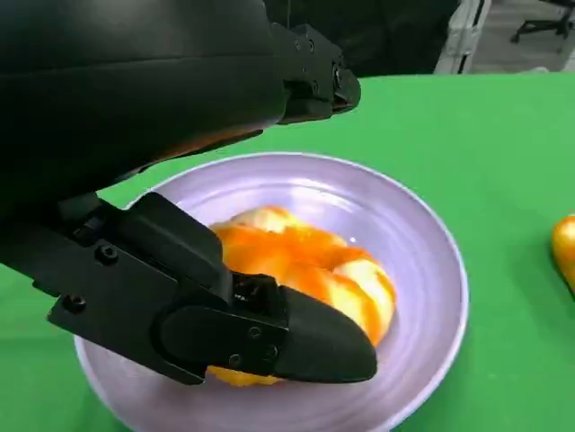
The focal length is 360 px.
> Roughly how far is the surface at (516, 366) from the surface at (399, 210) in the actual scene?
~0.100 metres
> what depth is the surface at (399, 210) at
Depth: 0.219 metres.
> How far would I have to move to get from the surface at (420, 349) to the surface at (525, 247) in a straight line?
It comes to 0.114 metres.
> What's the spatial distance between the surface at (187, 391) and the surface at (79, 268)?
It comes to 0.097 metres.
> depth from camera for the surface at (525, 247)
0.219 metres from the camera.
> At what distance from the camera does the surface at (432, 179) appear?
Its depth is about 0.275 metres.
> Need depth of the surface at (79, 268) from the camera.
Around 0.076 metres.
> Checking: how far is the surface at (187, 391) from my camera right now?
Depth: 0.150 metres.
